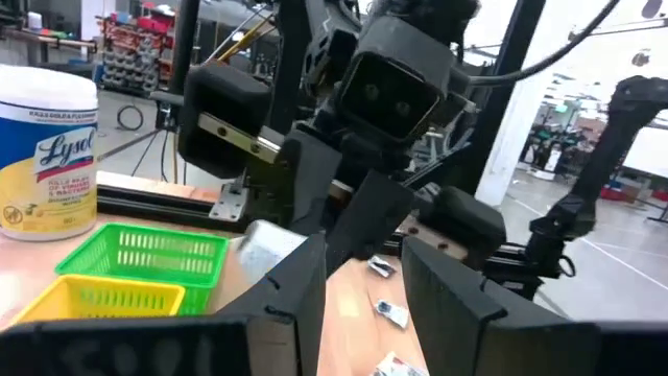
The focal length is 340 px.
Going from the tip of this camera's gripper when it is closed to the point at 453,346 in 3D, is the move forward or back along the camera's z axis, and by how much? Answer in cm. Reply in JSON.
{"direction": "back", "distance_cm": 3.8}

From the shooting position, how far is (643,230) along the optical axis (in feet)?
15.845

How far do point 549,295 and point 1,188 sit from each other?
9.900 ft

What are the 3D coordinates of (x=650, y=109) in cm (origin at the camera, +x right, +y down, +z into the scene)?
(54.7, -14.3, 58.4)

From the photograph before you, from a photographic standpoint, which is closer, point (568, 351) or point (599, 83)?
point (568, 351)

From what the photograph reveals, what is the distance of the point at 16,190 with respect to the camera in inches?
16.36

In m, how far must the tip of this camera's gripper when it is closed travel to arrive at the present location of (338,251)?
0.047

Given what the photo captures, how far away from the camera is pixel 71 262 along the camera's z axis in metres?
0.345

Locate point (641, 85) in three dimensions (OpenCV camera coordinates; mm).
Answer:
(549, -192, 604)

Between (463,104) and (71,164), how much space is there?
1.598ft

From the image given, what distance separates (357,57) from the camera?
0.163m

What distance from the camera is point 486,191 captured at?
399.4 centimetres

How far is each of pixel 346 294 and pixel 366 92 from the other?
1.244 ft

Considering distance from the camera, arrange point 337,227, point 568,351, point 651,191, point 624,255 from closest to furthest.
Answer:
point 568,351 < point 337,227 < point 624,255 < point 651,191

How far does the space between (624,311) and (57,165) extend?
11.232 feet

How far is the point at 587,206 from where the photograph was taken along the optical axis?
658mm

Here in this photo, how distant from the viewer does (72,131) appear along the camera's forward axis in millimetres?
423

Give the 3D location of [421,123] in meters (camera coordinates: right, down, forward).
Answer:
(0.044, -0.035, 0.175)

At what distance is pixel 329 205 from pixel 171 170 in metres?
1.119

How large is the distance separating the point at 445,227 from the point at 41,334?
7.29 inches

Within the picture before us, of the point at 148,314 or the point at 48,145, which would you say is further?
the point at 48,145

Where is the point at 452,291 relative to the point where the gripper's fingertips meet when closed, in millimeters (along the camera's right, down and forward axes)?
(14, 2, -39)

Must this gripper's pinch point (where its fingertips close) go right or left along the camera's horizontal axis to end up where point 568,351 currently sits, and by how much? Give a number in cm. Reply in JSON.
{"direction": "right", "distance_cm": 1.8}

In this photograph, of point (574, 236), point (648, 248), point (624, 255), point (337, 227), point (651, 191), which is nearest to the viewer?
point (337, 227)

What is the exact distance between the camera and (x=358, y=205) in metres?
0.165

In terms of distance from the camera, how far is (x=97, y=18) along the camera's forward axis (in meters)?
4.382

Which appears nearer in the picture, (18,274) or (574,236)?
(18,274)
